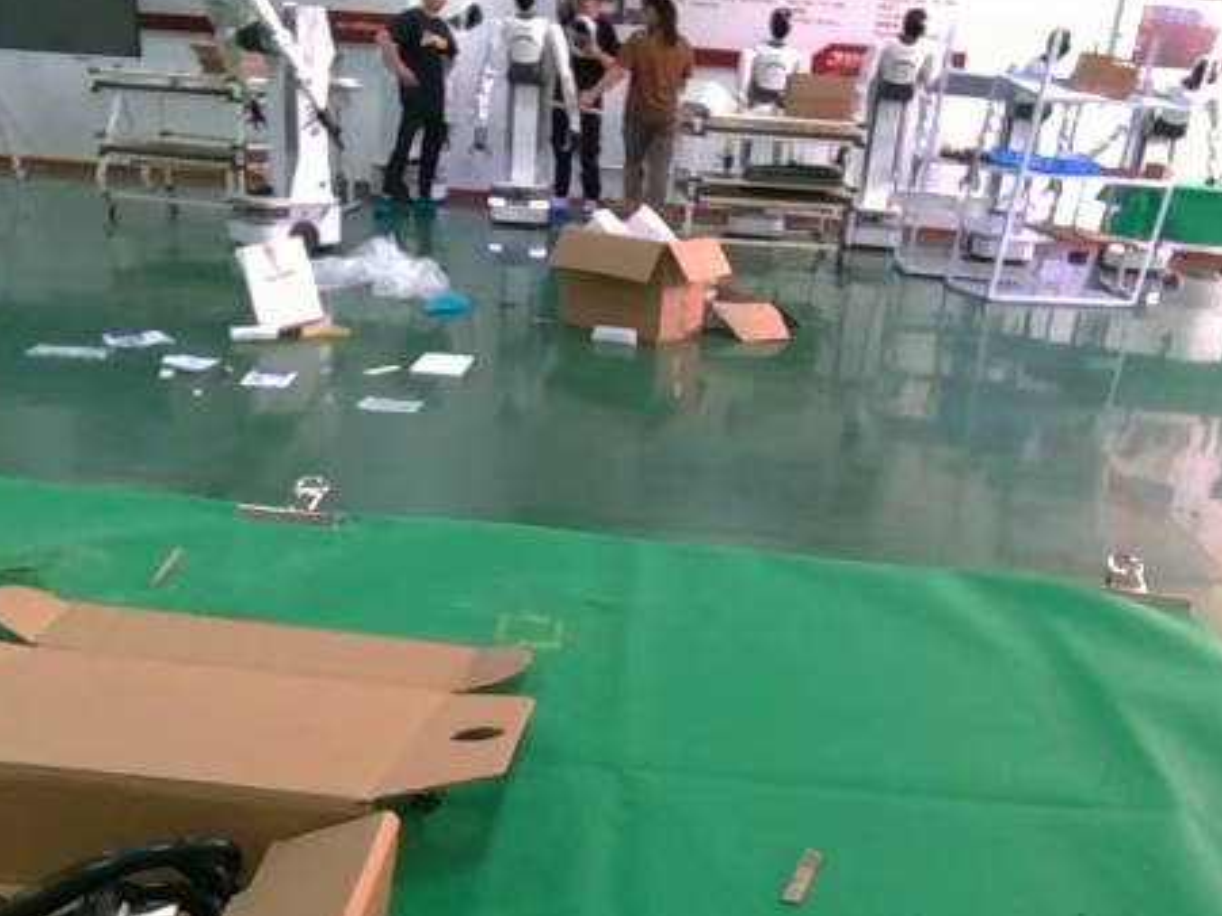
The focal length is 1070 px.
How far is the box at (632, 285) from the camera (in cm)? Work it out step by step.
Actual size ≈ 58.1 cm
Edges: (559, 278), (705, 292)
Size in the image = √((705 - 559)² + (292 - 278)²) = 147 px
Depth = focal length · actual size / size in the image = 1070 · 58.1 / 147 = 422.9 cm
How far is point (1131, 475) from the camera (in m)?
3.141
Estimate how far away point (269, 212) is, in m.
4.832
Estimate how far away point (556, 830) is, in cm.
46.6
